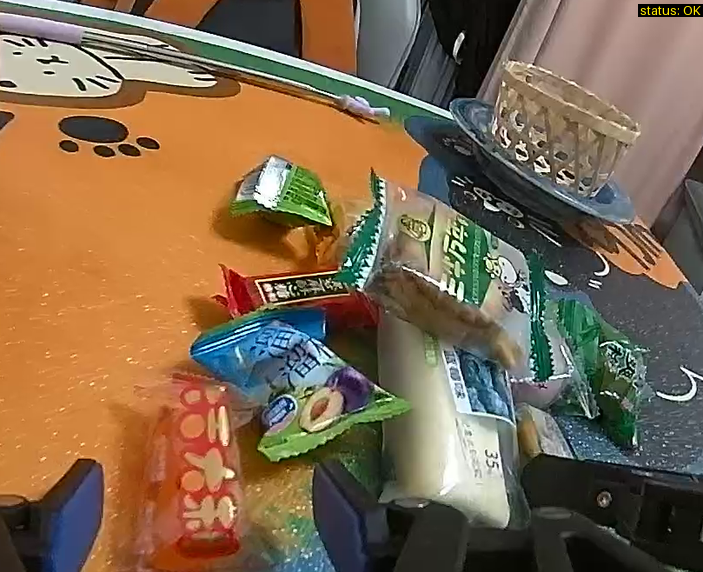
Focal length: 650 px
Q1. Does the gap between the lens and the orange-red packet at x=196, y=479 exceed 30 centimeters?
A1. No.

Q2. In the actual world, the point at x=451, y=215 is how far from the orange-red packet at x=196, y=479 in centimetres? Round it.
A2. 13 centimeters.

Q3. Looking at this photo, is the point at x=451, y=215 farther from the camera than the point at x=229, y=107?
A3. No.

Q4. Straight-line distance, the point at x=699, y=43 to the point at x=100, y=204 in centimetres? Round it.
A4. 192 centimeters.

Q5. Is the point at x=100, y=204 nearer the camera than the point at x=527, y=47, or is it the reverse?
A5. The point at x=100, y=204.

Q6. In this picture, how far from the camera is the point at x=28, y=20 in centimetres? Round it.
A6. 39 centimeters.

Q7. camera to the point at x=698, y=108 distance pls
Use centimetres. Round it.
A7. 177 centimeters.

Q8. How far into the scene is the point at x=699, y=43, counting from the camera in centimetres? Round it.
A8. 162 centimeters.

